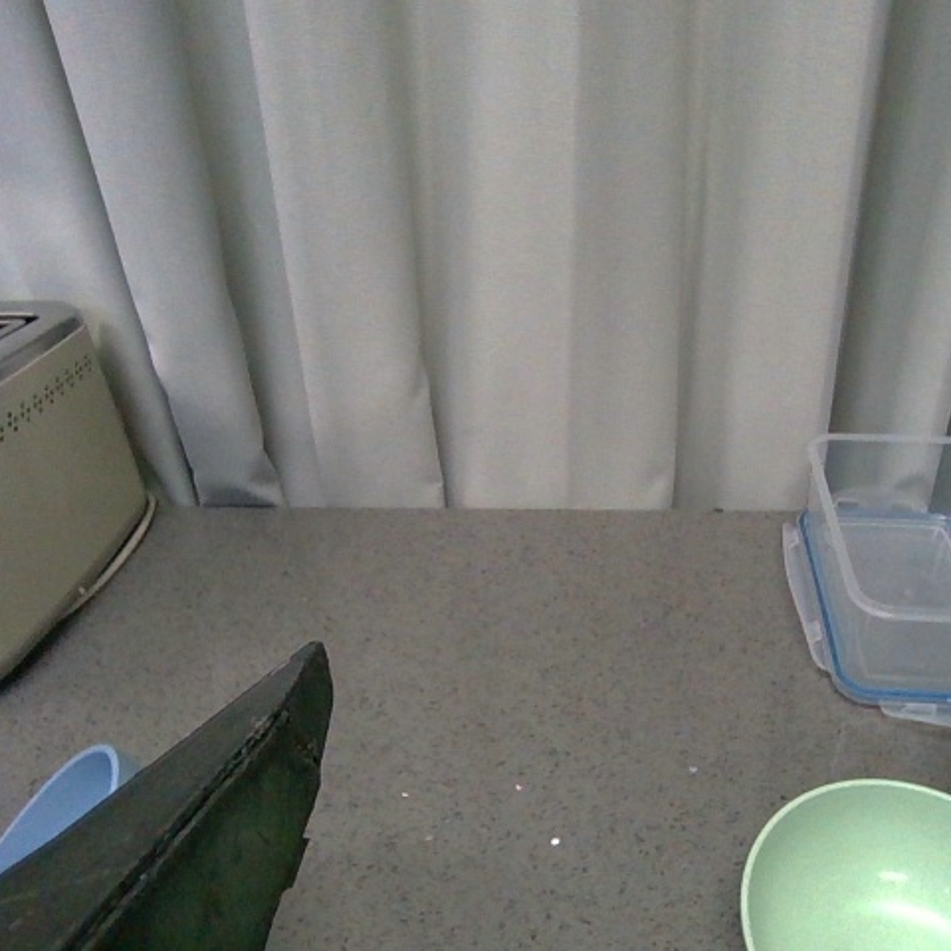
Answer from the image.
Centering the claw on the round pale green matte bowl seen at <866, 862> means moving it 12 centimetres to the right and 26 centimetres down.
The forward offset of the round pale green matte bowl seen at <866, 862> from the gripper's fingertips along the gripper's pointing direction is 15 centimetres.
